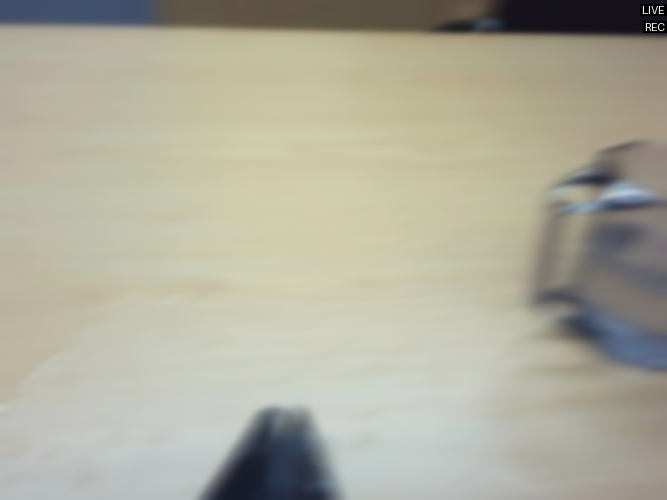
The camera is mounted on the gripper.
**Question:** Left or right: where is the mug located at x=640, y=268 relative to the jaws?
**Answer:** right

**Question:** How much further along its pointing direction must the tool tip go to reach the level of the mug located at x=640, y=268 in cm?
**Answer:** around 15.4 centimeters

